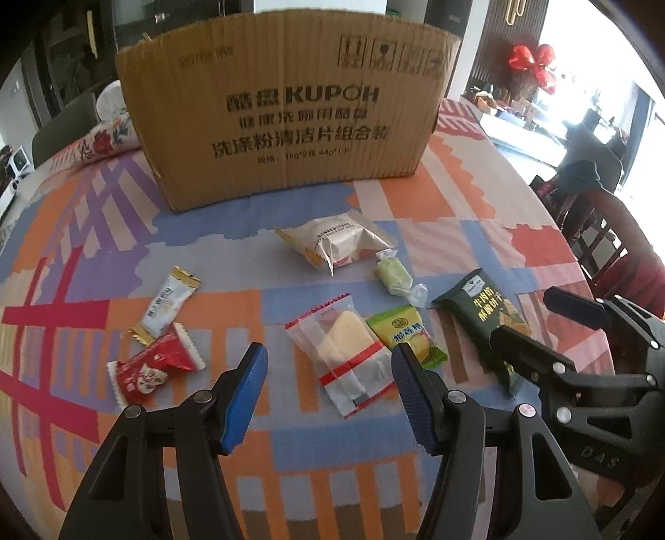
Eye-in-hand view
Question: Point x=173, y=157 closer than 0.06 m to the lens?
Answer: Nope

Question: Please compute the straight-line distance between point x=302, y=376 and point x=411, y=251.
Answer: 0.116 m

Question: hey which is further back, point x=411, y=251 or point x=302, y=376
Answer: Point x=411, y=251

